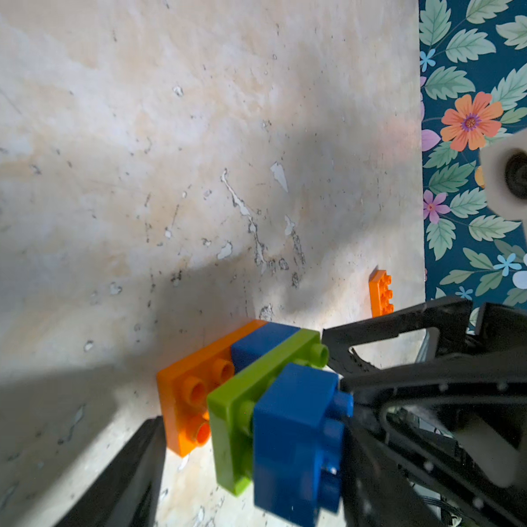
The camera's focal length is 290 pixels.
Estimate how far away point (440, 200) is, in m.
0.601
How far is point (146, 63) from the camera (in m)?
0.110
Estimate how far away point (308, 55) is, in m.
0.204
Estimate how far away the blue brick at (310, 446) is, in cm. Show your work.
Physical size ~ 2.5 cm
Endpoints: (253, 438), (342, 451)
Size in pixels = sqrt((342 - 253)**2 + (451 - 438)**2) = 90 px
Distance = focal length * physical size / size in pixels = 290 * 2.5 / 90 = 8.1 cm
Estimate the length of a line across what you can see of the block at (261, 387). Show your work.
Physical size ~ 5.9 cm
Endpoints: (214, 462), (299, 329)
Size in pixels = sqrt((299 - 214)**2 + (462 - 329)**2) = 158 px
